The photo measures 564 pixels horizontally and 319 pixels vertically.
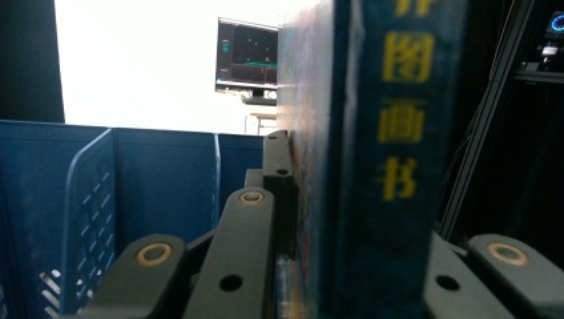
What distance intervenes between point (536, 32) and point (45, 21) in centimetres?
177.8

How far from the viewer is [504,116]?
51.70 inches

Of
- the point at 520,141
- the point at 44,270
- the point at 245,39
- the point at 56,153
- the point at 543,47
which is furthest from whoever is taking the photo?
the point at 245,39

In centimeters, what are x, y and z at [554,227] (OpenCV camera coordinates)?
(118.7, 30.0, 124.2)

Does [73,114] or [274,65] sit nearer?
[73,114]

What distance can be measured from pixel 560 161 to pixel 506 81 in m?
0.394

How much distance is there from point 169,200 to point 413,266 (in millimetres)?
244

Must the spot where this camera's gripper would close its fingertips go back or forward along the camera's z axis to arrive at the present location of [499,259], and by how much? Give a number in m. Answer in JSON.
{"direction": "back", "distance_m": 0.054}

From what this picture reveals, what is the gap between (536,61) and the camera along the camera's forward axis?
114.7 cm

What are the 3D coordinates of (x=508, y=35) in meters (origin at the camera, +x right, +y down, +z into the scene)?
(0.974, -0.528, 1.218)

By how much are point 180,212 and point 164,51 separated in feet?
4.460

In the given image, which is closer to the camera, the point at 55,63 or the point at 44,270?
the point at 44,270

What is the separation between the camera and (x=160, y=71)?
142.5cm

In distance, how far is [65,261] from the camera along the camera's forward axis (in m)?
0.156

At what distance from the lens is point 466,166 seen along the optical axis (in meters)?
1.413

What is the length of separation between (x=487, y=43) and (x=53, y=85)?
5.681 ft

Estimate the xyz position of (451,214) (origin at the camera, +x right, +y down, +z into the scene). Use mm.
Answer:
(889, 290, 1487)

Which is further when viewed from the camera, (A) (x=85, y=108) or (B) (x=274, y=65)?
(B) (x=274, y=65)

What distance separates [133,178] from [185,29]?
1381 millimetres

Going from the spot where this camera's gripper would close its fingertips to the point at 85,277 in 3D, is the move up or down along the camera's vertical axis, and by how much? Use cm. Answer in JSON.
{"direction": "down", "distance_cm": 7.1}

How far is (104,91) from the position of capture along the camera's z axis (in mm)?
1361

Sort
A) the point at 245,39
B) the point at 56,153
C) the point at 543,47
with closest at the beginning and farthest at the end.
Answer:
the point at 56,153 → the point at 543,47 → the point at 245,39

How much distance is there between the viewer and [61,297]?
0.156 meters

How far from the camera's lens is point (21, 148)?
0.218 meters

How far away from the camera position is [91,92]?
1.340 meters

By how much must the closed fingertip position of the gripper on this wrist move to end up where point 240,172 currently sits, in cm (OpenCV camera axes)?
(-4.8, 0.6, 15.3)

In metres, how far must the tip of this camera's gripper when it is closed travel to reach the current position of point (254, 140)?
0.152
